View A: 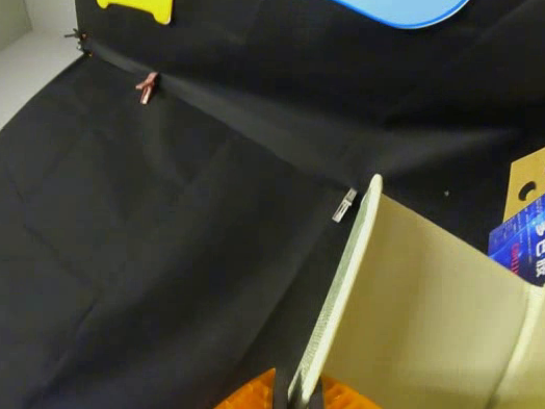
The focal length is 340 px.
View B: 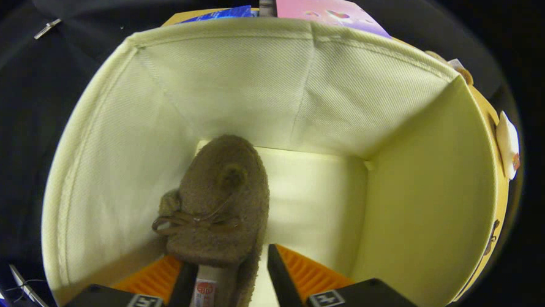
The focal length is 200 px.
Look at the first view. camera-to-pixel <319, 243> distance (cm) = 87
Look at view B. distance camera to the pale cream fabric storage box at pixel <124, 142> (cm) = 9
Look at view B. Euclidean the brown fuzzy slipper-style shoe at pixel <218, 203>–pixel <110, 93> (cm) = 10
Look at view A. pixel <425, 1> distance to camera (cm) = 45
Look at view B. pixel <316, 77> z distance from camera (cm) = 11
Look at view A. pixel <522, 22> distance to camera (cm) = 37
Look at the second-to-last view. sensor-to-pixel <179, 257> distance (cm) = 78
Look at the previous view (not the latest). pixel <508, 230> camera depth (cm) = 49
